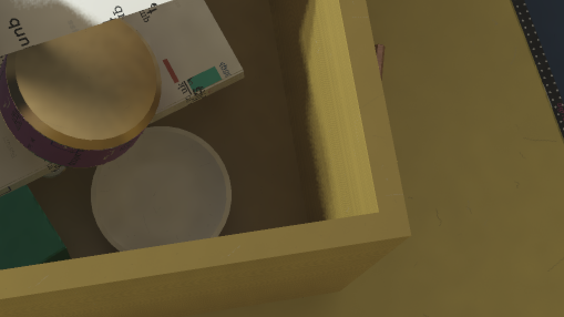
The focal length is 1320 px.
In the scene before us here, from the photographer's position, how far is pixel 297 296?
777mm

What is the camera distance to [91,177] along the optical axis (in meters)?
0.788

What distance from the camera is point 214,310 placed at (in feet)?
2.552

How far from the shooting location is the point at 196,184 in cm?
78.8

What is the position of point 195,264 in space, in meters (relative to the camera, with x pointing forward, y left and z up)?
(0.565, 0.037, -0.045)

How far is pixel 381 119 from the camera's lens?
587 millimetres

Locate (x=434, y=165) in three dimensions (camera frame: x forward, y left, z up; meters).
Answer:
(0.814, -0.094, -0.004)

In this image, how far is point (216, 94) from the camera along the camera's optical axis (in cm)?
80.6

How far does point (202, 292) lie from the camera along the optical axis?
26.07 inches

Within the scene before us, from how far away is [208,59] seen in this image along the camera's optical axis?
75.0cm

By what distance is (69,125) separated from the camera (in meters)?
0.683
